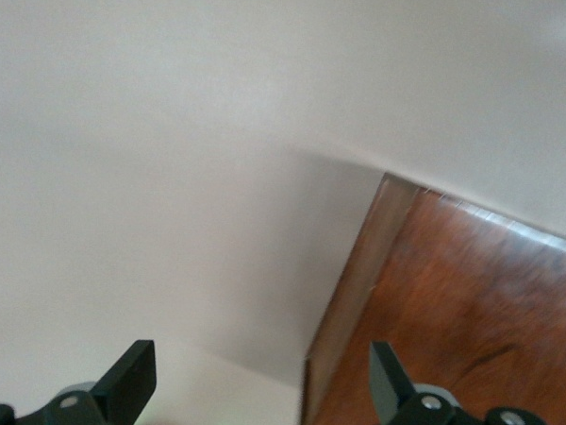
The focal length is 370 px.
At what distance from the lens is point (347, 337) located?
0.392 m

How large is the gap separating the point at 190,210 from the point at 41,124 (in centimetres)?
28.7

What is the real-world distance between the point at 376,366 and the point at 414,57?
19.73 inches

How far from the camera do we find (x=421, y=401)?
0.106 metres

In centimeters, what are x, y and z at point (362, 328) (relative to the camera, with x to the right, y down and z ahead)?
(8.4, 12.2, 38.2)

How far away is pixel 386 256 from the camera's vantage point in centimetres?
37.1

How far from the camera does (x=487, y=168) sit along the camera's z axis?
0.539 meters

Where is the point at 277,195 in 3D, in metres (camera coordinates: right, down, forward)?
(-0.008, -0.027, 0.582)

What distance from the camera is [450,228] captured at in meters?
0.354

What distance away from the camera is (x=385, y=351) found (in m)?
0.134

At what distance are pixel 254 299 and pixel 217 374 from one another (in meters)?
0.162

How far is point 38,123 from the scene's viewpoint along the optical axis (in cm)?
60.9

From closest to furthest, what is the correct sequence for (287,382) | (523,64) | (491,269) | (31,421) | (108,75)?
(31,421), (491,269), (523,64), (108,75), (287,382)

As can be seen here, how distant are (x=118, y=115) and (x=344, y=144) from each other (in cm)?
36.4

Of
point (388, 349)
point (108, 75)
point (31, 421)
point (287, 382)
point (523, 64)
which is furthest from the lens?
point (287, 382)

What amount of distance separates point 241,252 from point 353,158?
234mm

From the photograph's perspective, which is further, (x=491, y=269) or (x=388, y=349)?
(x=491, y=269)

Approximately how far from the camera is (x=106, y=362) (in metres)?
0.672

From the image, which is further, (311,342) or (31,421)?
(311,342)

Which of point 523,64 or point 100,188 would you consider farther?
point 100,188

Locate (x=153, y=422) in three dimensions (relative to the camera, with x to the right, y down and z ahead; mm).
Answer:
(-247, 401, 683)

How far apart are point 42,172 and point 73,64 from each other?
187 mm

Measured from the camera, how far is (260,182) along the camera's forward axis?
0.582 m
